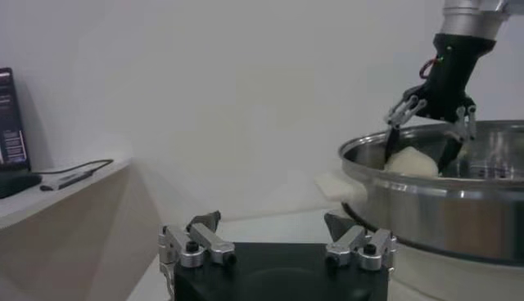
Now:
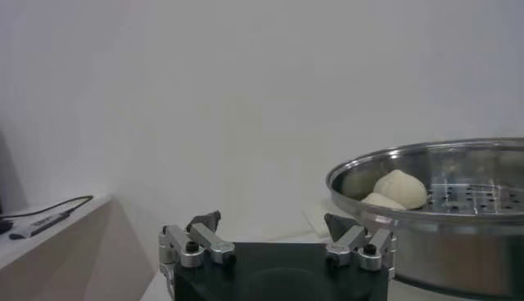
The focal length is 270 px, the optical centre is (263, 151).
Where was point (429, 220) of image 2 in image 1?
[438, 185]
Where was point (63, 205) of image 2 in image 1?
[86, 166]
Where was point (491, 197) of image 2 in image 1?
[504, 177]
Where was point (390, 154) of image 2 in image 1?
[403, 133]
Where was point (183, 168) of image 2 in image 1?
[199, 138]
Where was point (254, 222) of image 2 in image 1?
[264, 194]
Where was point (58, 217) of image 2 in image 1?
[83, 175]
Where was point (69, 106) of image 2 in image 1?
[92, 71]
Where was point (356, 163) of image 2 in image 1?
[370, 139]
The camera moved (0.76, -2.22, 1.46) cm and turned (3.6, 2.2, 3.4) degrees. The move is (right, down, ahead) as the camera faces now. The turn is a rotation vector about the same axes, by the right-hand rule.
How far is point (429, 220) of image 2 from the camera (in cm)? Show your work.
Same point in image 1: (438, 185)
Lens distortion: small
Corrected for the turn = (438, 185) rotated by (-3.6, -2.2, -3.4) degrees = (427, 191)
Disparity in y = 191 - 220 = -29 px
Pixels from centre = 191 - 151 = 40 px
Depth = (focal length * move down - pixels from centre * move ahead) / disparity = (270 * (-2.22) - 40 * 1.46) / (-29) = (-599.4 - 58.4) / (-29) = -657.8 / (-29) = 22.7 cm
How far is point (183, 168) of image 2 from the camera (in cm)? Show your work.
Same point in image 1: (199, 138)
Lens distortion: small
Corrected for the turn = (199, 138) rotated by (-3.6, -2.2, -3.4) degrees = (188, 159)
Disparity in y = 159 - 168 = -9 px, too small to triangulate
Estimated depth ≈ 65.7 cm
